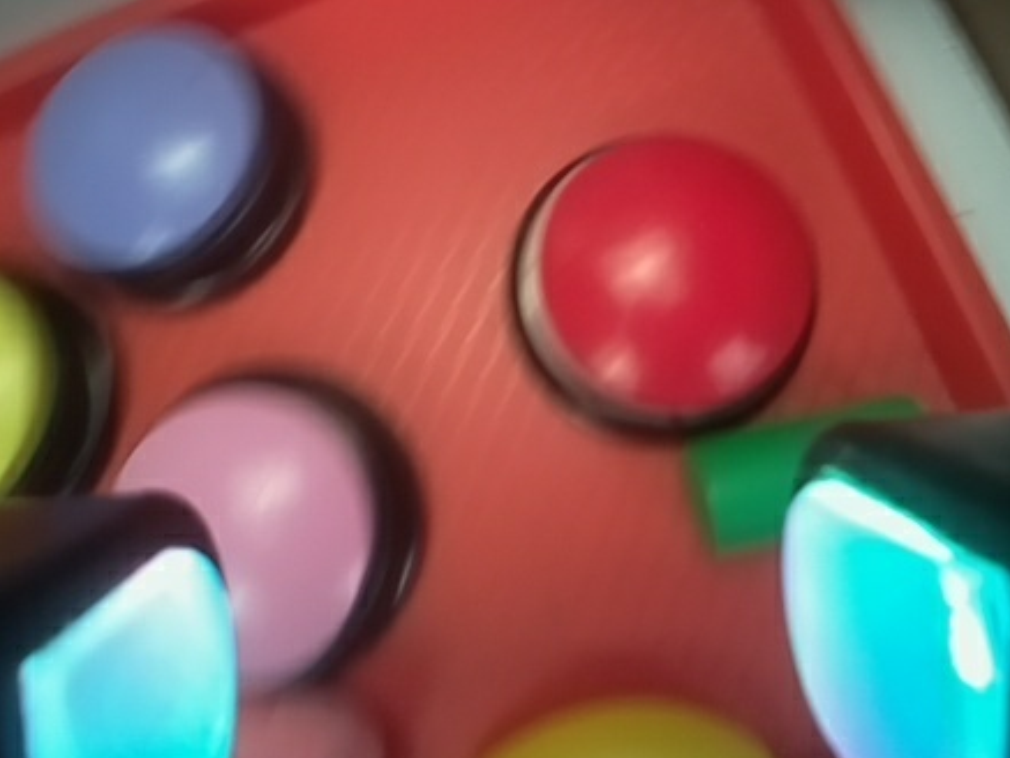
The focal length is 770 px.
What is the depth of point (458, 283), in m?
0.23
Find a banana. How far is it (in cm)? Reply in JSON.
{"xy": [627, 754], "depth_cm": 18.5}
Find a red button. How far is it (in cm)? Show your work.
Location: (662, 266)
Opposite edges: (518, 281), (812, 281)
Size in pixels = 812 - 518 = 294 px
True size ~ 7.7 cm
Depth = focal length * true size / size in pixels = 770 * 7.7 / 294 = 20.2 cm
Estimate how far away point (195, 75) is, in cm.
23.2
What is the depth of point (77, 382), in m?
0.23
